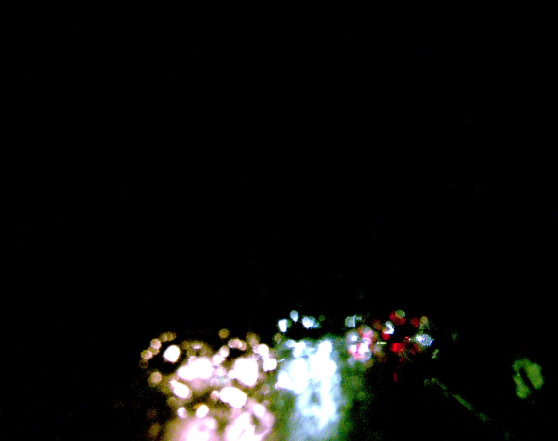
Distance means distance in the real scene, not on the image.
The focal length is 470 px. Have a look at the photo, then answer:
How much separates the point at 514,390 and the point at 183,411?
618 centimetres

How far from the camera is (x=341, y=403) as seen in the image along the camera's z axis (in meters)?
9.33

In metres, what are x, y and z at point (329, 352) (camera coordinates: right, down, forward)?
(2.84, 7.63, 27.42)

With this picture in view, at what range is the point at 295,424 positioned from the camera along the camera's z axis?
741cm

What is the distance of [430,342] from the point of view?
30840 mm

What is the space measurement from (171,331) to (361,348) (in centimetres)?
1832

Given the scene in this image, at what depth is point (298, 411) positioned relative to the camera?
850 centimetres

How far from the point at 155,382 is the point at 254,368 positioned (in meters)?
5.43

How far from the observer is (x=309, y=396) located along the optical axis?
10296 millimetres

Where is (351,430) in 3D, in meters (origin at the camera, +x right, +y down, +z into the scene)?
(1.02, 3.09, 6.66)

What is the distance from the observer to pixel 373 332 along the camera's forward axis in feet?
77.1

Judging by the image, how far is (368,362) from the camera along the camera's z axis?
909 inches

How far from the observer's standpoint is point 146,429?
739 centimetres

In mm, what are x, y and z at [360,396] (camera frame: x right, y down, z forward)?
(1786, 3909, 10223)

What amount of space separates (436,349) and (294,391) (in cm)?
1847

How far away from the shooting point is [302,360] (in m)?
27.5

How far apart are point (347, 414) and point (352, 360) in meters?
15.8
